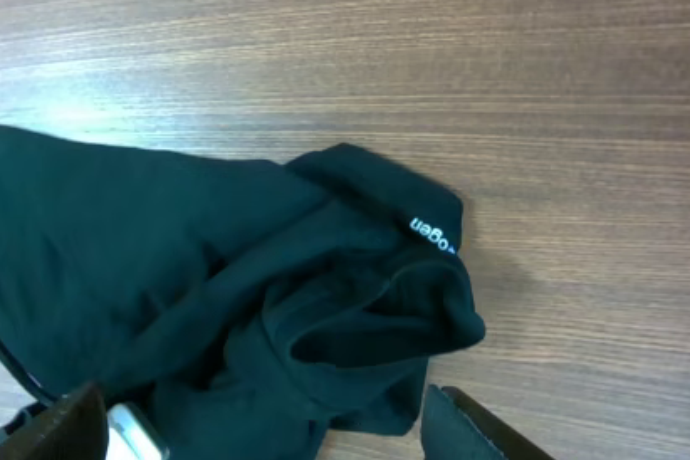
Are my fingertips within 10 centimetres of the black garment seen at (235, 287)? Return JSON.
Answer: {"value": false}
